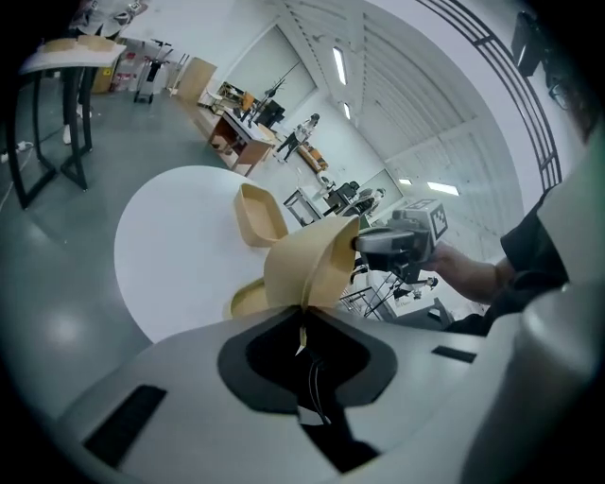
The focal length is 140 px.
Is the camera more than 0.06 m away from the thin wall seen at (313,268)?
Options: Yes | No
Yes
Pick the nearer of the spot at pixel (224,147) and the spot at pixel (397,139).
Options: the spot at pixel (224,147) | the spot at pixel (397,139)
the spot at pixel (224,147)
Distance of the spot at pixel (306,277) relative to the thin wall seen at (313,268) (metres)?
0.008 m
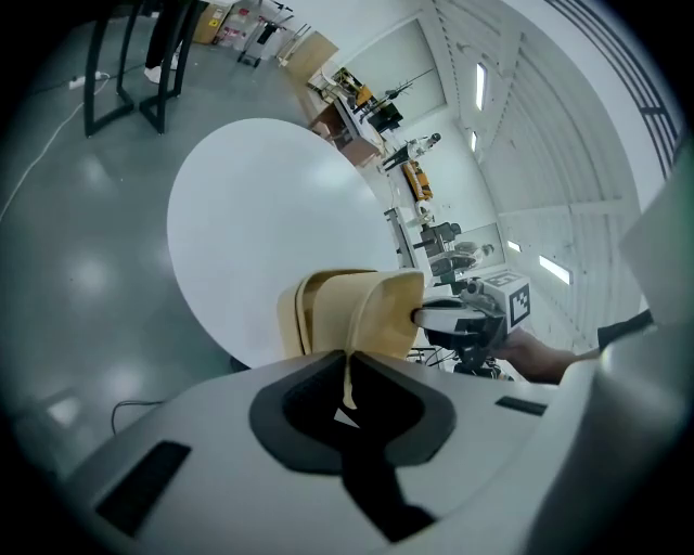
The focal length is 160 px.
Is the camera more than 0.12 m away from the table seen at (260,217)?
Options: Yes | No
Yes
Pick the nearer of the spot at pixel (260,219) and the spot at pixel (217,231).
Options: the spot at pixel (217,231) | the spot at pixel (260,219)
the spot at pixel (217,231)
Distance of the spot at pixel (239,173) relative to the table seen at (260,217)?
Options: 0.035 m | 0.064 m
0.064 m
